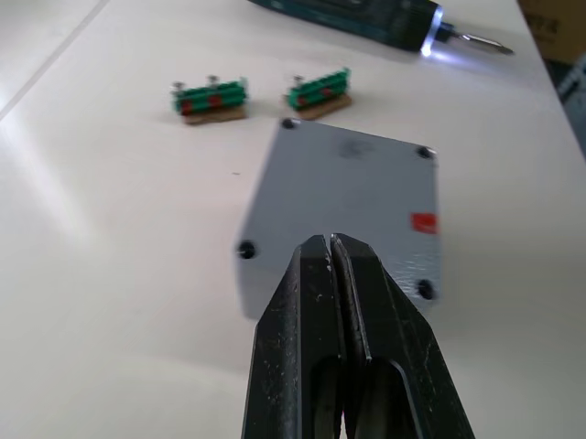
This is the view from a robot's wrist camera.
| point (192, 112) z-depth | 237 mm |
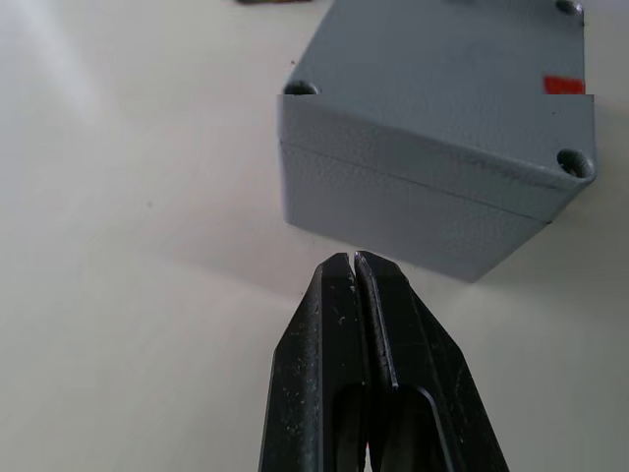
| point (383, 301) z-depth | 70 mm |
